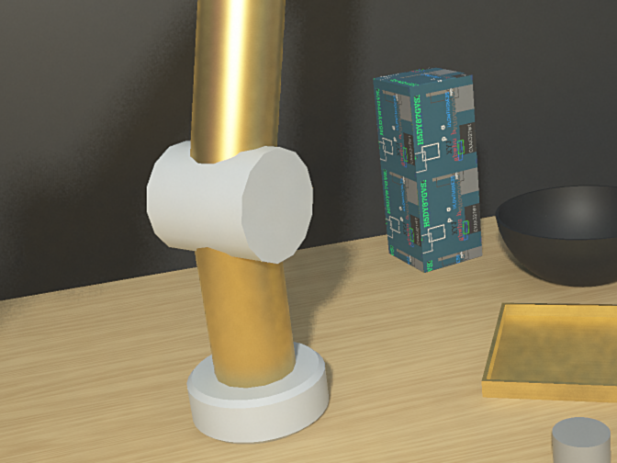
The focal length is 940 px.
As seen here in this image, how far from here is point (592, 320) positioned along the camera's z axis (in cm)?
77.3

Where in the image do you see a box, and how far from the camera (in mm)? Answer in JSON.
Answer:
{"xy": [429, 166], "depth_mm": 892}

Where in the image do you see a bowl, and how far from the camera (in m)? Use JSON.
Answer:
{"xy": [583, 222], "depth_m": 0.924}

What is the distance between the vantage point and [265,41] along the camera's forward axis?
62.0 cm

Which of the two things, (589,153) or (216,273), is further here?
(589,153)

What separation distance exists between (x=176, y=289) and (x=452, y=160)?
30.4 centimetres

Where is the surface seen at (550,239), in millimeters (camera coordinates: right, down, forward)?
(207, 7, 797)

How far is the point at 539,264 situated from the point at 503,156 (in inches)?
19.00

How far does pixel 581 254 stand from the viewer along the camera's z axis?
0.793 m

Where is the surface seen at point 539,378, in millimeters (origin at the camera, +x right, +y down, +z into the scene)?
(171, 109, 692)

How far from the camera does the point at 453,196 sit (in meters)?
0.912

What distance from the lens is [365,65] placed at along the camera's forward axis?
1210mm

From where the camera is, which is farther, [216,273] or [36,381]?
[36,381]

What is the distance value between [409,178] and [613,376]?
0.299 metres

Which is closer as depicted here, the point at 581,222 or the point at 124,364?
the point at 124,364

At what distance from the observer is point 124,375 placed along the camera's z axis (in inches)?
30.96

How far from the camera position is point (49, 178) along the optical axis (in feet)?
3.874

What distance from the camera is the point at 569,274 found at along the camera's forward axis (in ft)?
2.671

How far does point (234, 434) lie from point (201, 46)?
266mm
